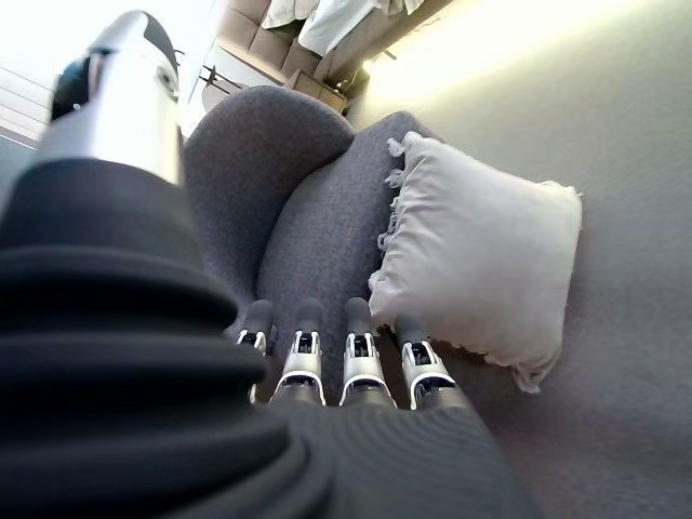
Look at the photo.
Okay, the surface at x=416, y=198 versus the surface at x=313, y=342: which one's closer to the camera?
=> The surface at x=313, y=342
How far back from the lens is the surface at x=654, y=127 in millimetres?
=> 697 mm
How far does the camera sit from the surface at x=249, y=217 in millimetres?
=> 1212 mm
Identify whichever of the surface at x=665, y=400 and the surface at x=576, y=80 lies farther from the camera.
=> The surface at x=576, y=80
